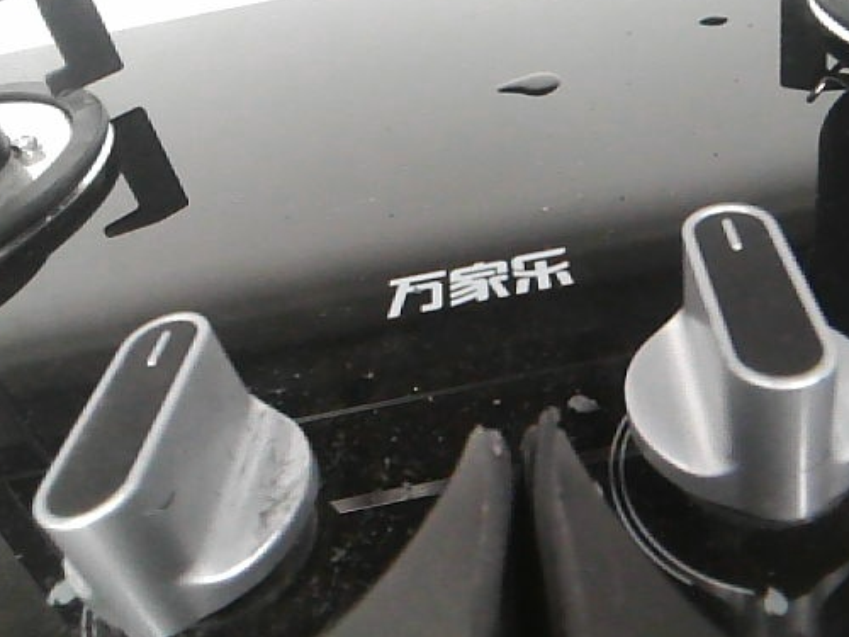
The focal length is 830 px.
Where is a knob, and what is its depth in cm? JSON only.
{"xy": [759, 410], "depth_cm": 10.9}
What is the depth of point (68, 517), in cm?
11.0
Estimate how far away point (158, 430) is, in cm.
12.1
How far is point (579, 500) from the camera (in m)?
0.081
